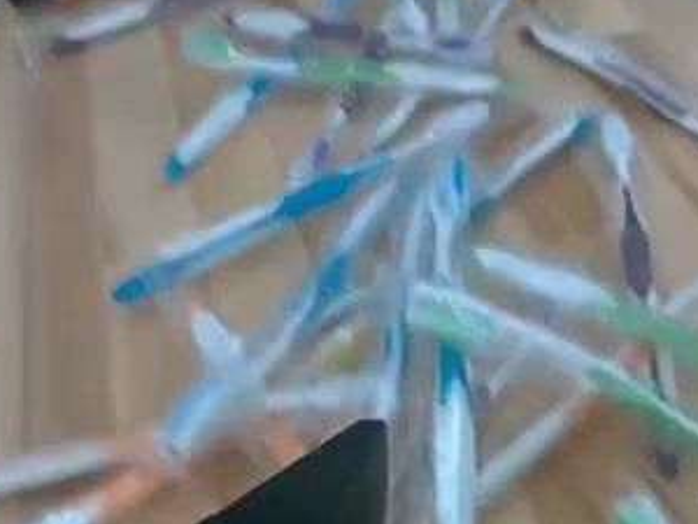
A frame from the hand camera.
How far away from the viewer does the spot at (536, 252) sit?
Approx. 31.8 centimetres.
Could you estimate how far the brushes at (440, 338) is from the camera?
Approx. 25.6 centimetres.
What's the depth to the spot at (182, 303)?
Approx. 33.9 centimetres.
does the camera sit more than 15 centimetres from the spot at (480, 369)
Yes.
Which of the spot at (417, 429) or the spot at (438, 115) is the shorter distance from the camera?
The spot at (417, 429).
